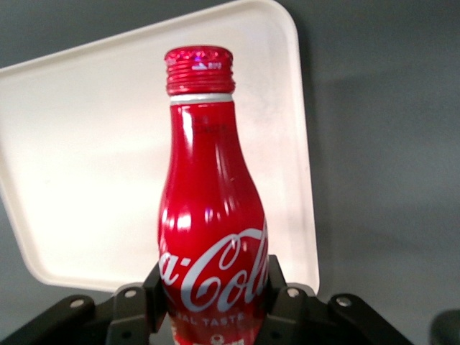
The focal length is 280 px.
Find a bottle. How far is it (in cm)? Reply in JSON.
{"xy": [211, 216], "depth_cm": 10.5}
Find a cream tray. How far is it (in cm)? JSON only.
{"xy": [87, 158], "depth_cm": 29.5}
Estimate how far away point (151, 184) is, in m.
0.277
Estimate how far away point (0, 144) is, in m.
0.330
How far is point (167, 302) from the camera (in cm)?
12.4
